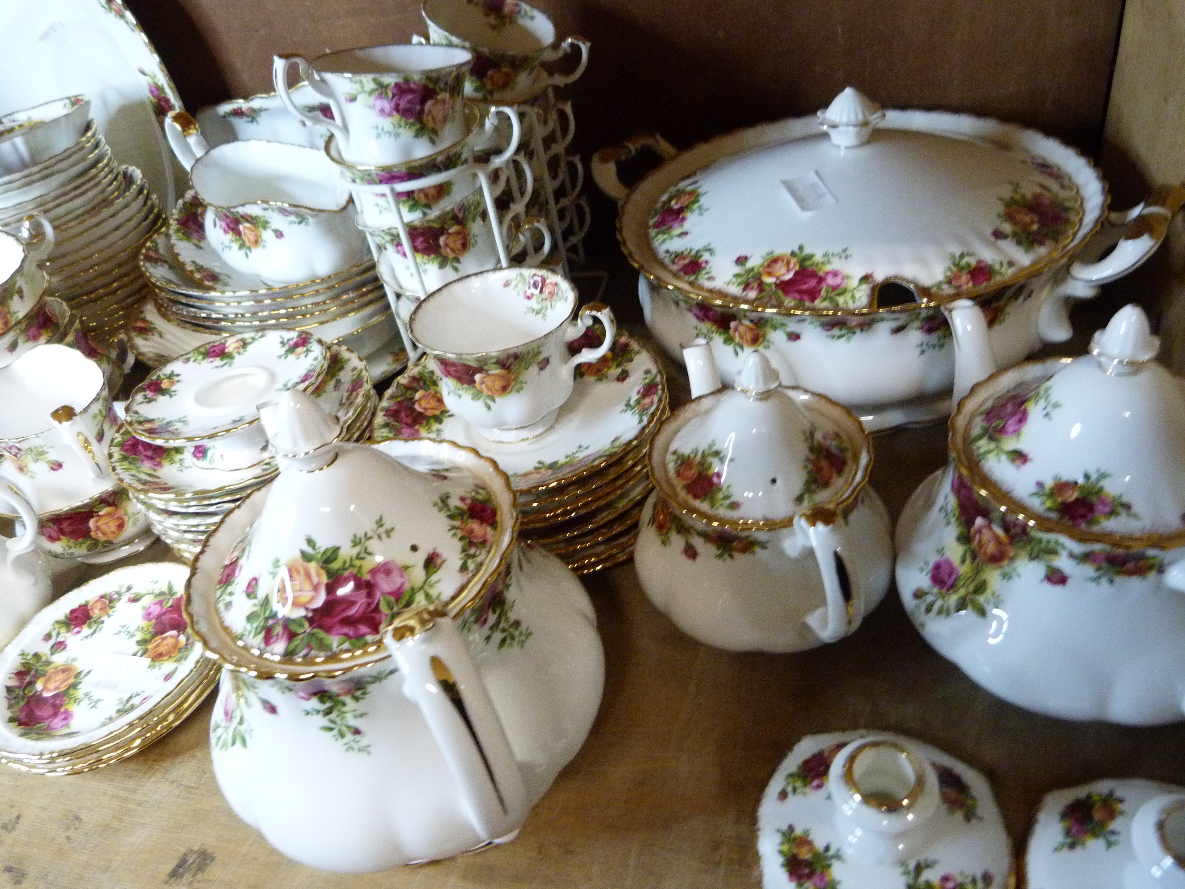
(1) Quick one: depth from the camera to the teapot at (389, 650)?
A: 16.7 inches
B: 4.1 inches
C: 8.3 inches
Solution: A: 16.7 inches
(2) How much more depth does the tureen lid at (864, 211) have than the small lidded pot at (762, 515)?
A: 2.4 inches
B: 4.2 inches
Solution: B: 4.2 inches
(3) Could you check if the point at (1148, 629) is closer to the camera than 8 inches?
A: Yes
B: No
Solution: B: No
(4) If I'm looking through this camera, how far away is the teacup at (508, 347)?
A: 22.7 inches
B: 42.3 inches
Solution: A: 22.7 inches
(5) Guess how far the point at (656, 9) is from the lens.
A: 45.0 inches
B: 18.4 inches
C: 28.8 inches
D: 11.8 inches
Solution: C: 28.8 inches
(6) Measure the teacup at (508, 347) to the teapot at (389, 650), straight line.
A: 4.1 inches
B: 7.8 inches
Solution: B: 7.8 inches
